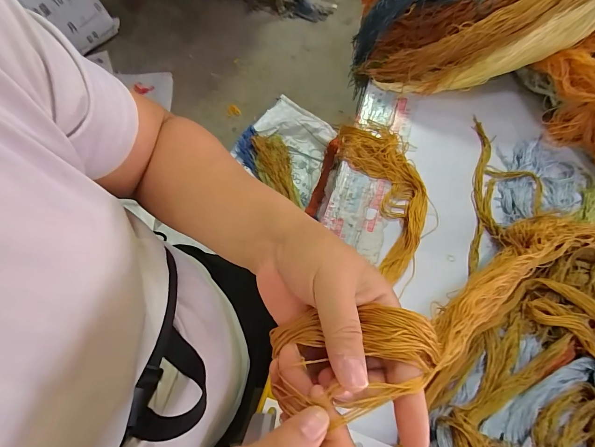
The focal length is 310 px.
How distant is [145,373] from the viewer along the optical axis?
0.916 feet

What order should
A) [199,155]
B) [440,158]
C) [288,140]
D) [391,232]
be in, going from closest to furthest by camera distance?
[199,155], [391,232], [440,158], [288,140]

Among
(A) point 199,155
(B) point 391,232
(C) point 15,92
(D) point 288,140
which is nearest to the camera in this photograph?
(C) point 15,92

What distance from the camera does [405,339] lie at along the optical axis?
0.564ft

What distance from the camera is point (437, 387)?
0.326 metres

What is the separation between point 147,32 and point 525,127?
62.49 inches

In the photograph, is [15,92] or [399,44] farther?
[399,44]

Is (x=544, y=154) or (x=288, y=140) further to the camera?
(x=288, y=140)

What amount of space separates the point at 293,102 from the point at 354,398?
3.973 feet

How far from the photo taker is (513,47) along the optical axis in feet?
1.358

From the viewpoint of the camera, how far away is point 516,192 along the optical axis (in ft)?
1.382

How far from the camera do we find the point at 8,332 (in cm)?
15.9

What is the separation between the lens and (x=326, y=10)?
1384 mm

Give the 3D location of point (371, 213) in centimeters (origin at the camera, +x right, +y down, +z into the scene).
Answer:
(10.0, -1.4, 41.9)

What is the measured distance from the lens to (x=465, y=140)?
464 millimetres

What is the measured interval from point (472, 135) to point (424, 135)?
0.230 ft

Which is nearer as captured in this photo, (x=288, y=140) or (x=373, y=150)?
(x=373, y=150)

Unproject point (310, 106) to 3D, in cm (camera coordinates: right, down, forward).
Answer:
(5.3, -46.6, 124.5)

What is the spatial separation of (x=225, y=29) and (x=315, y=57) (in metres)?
0.436

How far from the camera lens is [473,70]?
1.443ft

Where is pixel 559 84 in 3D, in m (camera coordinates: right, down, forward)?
(0.358, -0.189, 0.426)

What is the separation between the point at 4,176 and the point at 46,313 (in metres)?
0.076

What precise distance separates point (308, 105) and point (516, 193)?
3.163 feet
